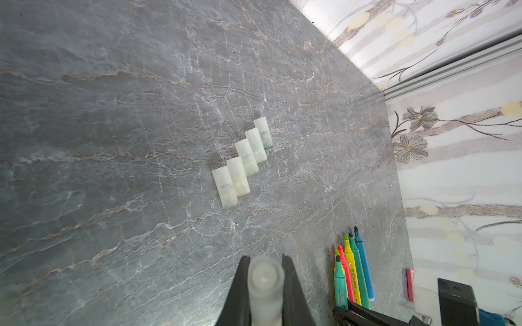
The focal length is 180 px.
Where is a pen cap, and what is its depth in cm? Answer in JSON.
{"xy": [234, 163], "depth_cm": 17.8}
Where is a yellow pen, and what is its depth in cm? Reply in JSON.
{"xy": [348, 254], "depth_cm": 29.7}
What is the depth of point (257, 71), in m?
0.24
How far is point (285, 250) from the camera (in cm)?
22.0
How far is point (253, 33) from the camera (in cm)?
24.3
